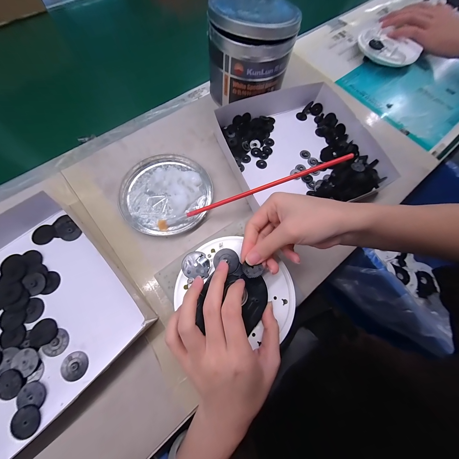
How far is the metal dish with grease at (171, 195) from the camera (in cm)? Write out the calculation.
Opposite edges: (118, 194), (213, 194)
Real size parallel to the image plane ≈ 13.6 cm
Size in the image = 213 - 118 = 95 px
Focal length ≈ 190 px
Distance from the camera = focal length * real size / size in the image = 190 * 13.6 / 95 = 27.2 cm
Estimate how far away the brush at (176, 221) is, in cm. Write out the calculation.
Opposite edges: (158, 227), (352, 158)
Real size parallel to the image plane ≈ 26.2 cm
Size in the image = sqrt((352 - 158)^2 + (227 - 158)^2) = 206 px
Distance from the camera = focal length * real size / size in the image = 190 * 26.2 / 206 = 24.2 cm
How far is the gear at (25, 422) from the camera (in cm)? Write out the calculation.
Opposite edges: (25, 405), (25, 439)
Real size parallel to the image plane ≈ 3.3 cm
Size in the image = 439 - 405 = 34 px
Distance from the camera = focal length * real size / size in the image = 190 * 3.3 / 34 = 18.4 cm
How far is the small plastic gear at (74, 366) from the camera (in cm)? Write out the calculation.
Opposite edges: (74, 351), (74, 381)
Real size parallel to the image plane ≈ 3.2 cm
Size in the image = 381 - 351 = 30 px
Distance from the camera = focal length * real size / size in the image = 190 * 3.2 / 30 = 20.3 cm
